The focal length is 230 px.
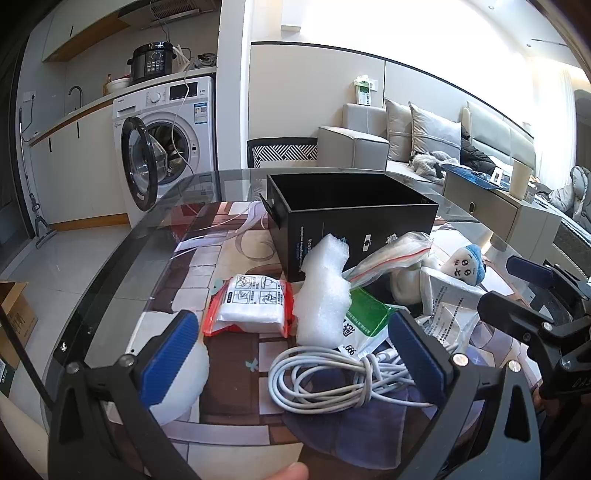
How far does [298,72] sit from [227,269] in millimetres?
1654

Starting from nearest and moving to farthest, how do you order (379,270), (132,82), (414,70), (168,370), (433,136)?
(168,370), (379,270), (132,82), (433,136), (414,70)

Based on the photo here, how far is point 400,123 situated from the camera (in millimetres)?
1278

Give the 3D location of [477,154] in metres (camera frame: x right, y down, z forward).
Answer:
(1.432, -0.713, 1.229)

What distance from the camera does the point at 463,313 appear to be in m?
0.140

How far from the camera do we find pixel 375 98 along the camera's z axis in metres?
1.405

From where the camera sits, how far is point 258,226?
12.23 inches

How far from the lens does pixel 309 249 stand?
7.97 inches

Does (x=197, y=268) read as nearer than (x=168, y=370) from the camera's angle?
No

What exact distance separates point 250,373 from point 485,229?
1.626ft

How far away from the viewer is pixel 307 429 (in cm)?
10.2

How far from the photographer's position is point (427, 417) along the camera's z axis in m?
0.097

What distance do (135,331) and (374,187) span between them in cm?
34.2

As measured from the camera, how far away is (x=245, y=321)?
0.150 m

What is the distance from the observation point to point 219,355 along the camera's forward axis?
14.5 cm

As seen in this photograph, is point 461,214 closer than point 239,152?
Yes

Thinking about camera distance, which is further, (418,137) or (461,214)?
(418,137)

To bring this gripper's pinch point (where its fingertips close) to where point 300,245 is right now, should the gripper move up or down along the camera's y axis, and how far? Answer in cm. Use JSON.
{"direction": "up", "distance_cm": 3.5}

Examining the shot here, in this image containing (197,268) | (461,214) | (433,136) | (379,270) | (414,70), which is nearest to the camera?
(379,270)

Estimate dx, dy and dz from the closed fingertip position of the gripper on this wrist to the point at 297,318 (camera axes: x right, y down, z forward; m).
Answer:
(0.003, 0.013, 0.012)

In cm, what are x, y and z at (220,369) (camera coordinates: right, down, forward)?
(-5.1, 8.6, 13.5)

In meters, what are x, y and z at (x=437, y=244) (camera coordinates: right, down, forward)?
(0.209, -0.001, 0.283)

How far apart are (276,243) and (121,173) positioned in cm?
131.1

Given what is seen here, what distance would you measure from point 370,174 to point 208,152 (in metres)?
0.984

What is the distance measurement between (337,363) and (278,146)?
1.659 meters

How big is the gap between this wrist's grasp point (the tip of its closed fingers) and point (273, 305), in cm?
3.5

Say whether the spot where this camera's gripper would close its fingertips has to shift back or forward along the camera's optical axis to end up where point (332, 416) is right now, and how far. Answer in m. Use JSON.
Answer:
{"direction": "back", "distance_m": 0.022}
